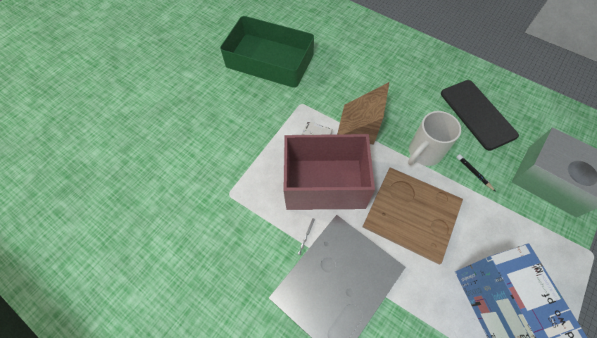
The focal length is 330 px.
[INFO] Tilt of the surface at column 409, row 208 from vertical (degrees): 90
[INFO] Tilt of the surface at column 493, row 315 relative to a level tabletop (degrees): 90
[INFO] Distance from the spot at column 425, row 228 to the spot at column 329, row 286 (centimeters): 19.1
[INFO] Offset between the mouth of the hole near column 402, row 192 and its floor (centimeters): 0.6
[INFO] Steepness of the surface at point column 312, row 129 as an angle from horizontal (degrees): 0
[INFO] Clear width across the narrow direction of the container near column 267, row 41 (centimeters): 10.9
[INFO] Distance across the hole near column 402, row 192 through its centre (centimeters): 4.4
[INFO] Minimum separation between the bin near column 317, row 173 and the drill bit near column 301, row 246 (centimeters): 1.7
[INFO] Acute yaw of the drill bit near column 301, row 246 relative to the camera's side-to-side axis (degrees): 68
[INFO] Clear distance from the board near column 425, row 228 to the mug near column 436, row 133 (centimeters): 1.8
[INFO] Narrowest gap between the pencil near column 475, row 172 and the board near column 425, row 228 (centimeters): 5.7
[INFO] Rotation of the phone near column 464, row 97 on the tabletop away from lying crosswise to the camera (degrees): 66
